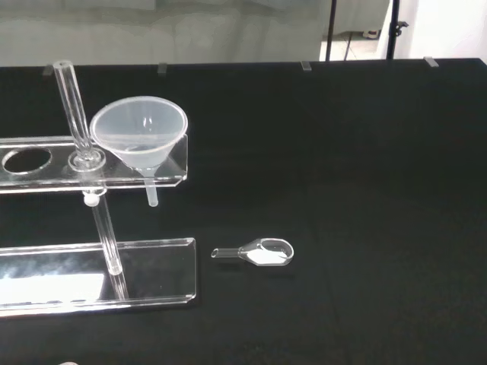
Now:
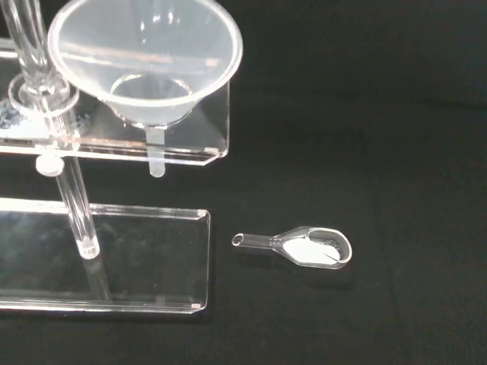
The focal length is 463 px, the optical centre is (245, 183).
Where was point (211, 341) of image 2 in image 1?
[200, 317]
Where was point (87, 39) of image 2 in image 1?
[109, 128]
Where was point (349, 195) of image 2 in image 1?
[294, 219]
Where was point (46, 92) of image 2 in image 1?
[88, 160]
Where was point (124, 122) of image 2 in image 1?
[131, 169]
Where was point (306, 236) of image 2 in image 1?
[261, 245]
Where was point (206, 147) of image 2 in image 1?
[175, 175]
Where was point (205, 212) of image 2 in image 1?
[192, 239]
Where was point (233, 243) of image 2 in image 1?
[212, 256]
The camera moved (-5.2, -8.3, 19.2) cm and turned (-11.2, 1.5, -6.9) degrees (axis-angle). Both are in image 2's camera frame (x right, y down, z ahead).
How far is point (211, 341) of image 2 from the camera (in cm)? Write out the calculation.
Match in image 1: (200, 317)
Lens distortion: small
With the camera's turn undone = (200, 317) rotated by (11.2, -1.5, 6.9) degrees = (180, 217)
Disparity in y = 217 - 341 = -124 px
Pixels from centre = 217 - 183 = 34 px
Depth = (focal length · move down - pixels from centre · move ahead) / disparity = (463 · (-8.3) - 34 · 19.2) / (-124) = (-3842.9 - 652.8) / (-124) = -4495.7 / (-124) = 36.3 cm
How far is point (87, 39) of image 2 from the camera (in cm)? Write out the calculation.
Match in image 1: (109, 128)
Lens distortion: small
With the camera's turn undone = (109, 128) rotated by (11.2, -1.5, 6.9) degrees = (103, 14)
Disparity in y = 14 - 39 = -25 px
Pixels from centre = 14 - 183 = -169 px
Depth = (focal length · move down - pixels from centre · move ahead) / disparity = (463 · (-8.3) - (-169) · 19.2) / (-25) = (-3842.9 - (-3244.8)) / (-25) = -598.1 / (-25) = 23.9 cm
